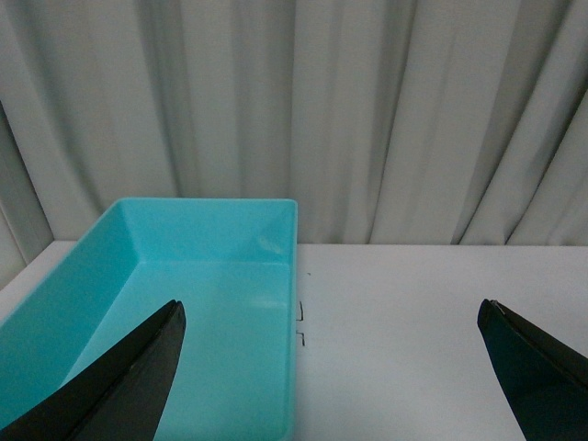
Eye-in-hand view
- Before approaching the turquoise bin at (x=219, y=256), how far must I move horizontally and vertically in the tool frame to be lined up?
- left: 115 mm; down: 232 mm
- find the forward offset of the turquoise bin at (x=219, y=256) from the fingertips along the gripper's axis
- about 356 mm
